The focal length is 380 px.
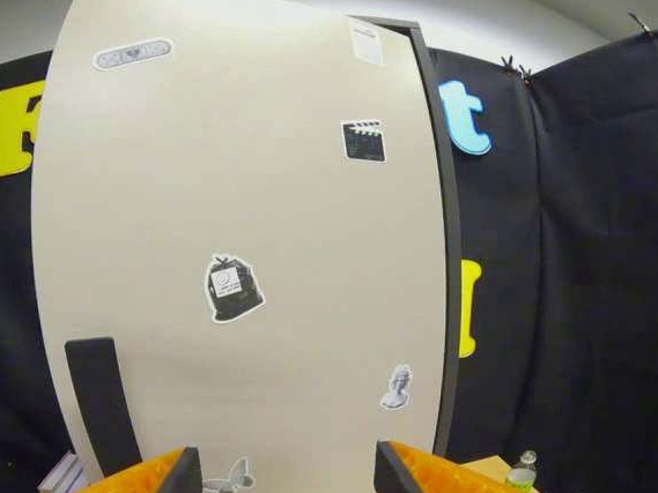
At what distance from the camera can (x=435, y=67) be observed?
1.010 meters

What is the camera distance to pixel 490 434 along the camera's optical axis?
102.0 centimetres

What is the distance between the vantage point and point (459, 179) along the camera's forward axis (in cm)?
100.1

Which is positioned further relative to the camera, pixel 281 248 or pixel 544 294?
pixel 544 294

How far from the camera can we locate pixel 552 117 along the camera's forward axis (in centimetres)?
102.6

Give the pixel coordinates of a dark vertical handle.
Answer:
[102, 405]

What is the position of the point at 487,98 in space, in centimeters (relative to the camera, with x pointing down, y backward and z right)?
(-55.3, -105.6, 51.3)

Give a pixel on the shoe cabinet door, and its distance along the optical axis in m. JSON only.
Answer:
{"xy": [241, 206], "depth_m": 0.279}

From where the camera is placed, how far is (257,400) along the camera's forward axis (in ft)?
0.902

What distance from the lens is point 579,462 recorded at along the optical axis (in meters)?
0.778

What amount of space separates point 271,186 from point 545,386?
116.8cm

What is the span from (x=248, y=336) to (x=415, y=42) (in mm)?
419

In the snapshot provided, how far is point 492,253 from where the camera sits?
40.23 inches

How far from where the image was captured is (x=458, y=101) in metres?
1.012

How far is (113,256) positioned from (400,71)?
1.158ft

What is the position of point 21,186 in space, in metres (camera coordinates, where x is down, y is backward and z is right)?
(-0.185, -0.637, -0.676)

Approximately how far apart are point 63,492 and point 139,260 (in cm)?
49.1

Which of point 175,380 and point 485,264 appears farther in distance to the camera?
point 485,264

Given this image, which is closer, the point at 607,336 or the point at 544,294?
the point at 607,336
